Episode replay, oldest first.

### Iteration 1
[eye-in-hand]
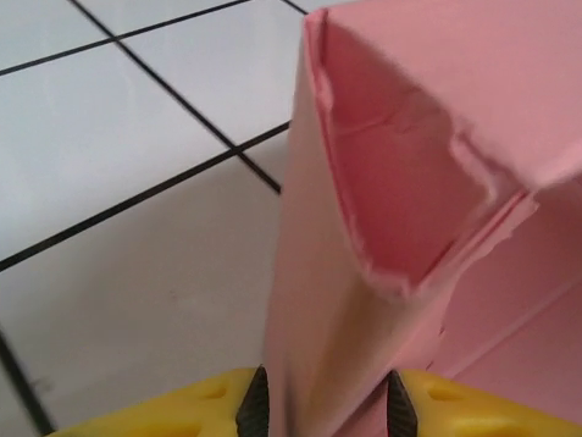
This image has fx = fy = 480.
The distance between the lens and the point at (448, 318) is 152 mm.
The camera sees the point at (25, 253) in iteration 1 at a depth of 158 mm.

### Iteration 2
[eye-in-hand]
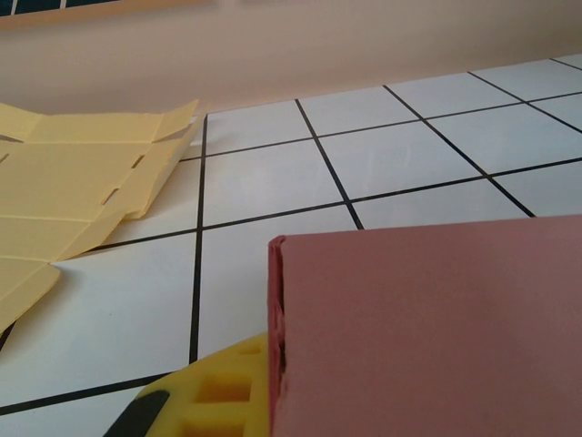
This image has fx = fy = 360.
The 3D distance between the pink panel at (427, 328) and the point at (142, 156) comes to 301 mm.
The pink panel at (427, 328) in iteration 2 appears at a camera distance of 63 mm.

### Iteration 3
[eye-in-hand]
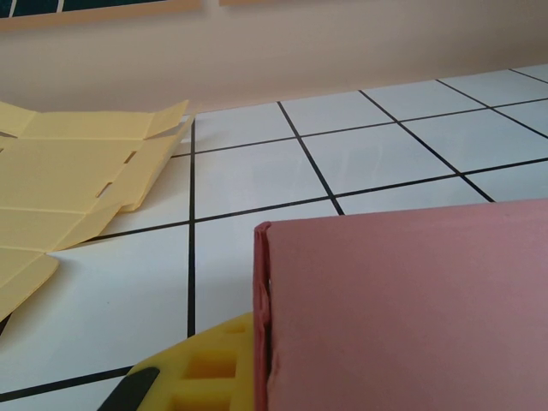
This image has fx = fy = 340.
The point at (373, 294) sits 55 mm from the camera.
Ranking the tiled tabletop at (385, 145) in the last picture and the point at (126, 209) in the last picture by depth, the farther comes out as the tiled tabletop at (385, 145) in the last picture.

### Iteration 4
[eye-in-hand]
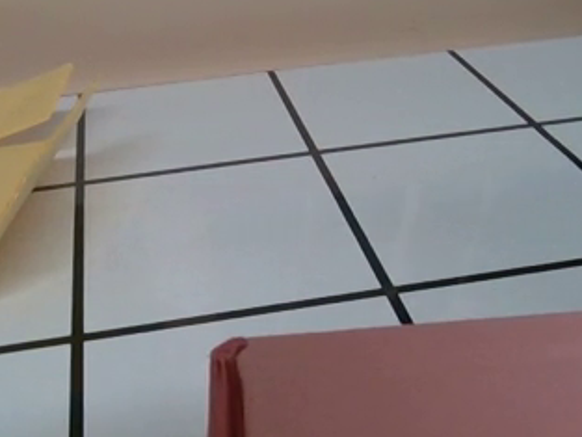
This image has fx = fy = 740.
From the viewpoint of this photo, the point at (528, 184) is 293 mm away.
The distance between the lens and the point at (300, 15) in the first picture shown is 271 mm.
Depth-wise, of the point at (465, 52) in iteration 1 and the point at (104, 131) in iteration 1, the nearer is the point at (465, 52) in iteration 1.
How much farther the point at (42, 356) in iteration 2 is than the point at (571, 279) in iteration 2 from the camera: 103 mm.
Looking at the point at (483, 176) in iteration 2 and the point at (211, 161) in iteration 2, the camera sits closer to the point at (483, 176) in iteration 2.
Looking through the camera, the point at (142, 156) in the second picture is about 311 mm away.
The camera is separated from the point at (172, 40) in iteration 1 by 244 mm.
